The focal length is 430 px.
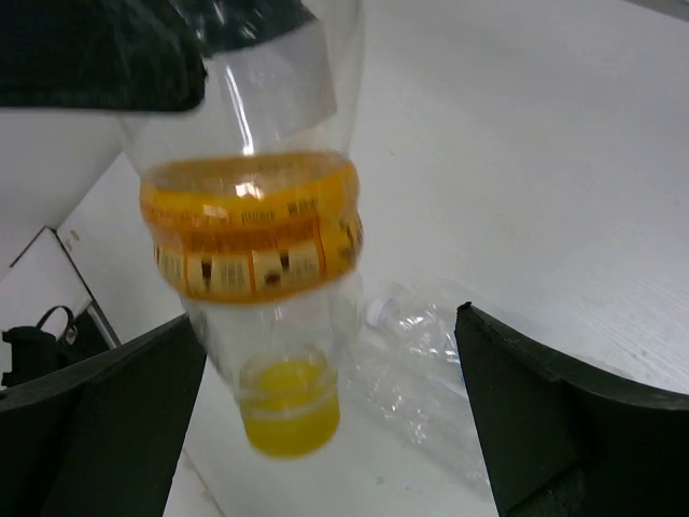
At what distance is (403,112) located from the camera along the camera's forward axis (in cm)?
50.6

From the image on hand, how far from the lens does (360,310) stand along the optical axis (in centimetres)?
45.8

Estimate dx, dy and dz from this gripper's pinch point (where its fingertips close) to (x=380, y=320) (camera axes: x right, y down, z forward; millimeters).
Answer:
(39, 39, 269)

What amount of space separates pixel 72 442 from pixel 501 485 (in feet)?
0.321

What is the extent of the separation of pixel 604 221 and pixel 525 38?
0.232 metres

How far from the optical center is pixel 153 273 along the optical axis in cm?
59.2

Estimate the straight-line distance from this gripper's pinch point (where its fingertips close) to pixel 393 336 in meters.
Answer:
0.298

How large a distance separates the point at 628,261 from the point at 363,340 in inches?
10.15

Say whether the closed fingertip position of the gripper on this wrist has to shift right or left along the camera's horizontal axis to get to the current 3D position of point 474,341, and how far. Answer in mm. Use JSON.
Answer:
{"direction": "right", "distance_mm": 44}

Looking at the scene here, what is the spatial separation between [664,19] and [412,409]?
0.460 m

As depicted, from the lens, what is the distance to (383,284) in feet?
1.498

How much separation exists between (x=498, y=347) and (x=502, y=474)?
3.2 cm

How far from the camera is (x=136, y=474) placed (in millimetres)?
98

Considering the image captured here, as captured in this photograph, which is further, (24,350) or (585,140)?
(24,350)

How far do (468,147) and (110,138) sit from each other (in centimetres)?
56.7

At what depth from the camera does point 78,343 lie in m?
0.606

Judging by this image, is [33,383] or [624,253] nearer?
[33,383]

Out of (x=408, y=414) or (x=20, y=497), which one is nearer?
(x=20, y=497)

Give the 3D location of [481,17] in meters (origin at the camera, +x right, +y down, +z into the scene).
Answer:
(0.161, -0.290, 0.501)

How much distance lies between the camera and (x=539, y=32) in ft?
1.534

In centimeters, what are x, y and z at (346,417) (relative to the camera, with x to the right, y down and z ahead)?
(0.0, 15.9, 43.3)

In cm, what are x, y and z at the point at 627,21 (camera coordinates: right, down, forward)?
(29.0, -24.9, 43.5)

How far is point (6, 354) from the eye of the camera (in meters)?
0.441

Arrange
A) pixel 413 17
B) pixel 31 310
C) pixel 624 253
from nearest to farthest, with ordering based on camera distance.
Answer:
pixel 624 253 → pixel 413 17 → pixel 31 310

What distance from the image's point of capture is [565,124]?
429 millimetres

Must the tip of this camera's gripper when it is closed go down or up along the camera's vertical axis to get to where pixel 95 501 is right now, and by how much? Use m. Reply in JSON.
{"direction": "down", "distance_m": 0.028}

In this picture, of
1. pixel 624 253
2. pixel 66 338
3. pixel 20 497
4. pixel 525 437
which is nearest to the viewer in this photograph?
pixel 20 497
